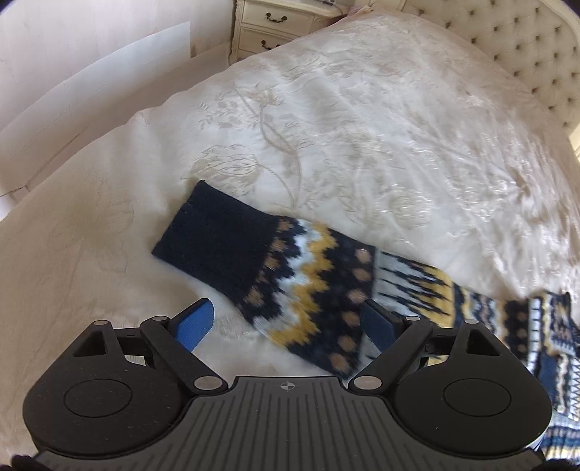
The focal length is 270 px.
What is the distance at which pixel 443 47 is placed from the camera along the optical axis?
28.73 inches

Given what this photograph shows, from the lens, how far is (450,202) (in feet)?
0.935

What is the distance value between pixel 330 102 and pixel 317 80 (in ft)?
0.184

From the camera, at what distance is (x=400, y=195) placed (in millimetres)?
255

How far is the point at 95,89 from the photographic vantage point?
2.132ft

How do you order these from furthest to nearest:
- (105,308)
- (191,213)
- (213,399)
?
(191,213) → (105,308) → (213,399)

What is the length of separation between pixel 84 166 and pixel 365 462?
0.255 meters

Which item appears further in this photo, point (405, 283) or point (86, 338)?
point (405, 283)

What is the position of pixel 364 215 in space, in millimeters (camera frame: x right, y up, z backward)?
(66, 23, -225)

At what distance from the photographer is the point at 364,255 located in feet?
0.671

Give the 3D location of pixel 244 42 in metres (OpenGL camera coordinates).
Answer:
(-0.230, 1.076, -1.143)

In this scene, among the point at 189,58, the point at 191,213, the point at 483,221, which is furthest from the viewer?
the point at 189,58

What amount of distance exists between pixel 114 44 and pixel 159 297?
0.993 m

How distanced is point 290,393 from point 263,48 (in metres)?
1.527

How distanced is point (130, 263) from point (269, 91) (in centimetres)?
23.1

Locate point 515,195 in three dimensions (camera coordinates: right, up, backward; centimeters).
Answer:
(41.7, 8.5, -35.6)

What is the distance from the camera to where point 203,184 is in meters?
0.195

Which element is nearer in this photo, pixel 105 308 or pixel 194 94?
pixel 105 308

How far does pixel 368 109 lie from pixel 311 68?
0.357 ft

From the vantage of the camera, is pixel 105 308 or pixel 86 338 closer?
pixel 86 338

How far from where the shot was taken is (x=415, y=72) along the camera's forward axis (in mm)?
474

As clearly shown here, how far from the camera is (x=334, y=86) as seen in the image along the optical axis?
0.325 m

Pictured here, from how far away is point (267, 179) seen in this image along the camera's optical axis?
21.3cm
